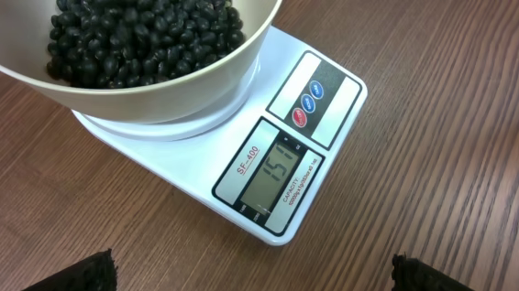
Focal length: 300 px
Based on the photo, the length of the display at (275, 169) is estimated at 5.0 centimetres.
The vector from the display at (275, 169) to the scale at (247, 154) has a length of 2.3 centimetres.
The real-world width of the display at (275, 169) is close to 2.0 centimetres.
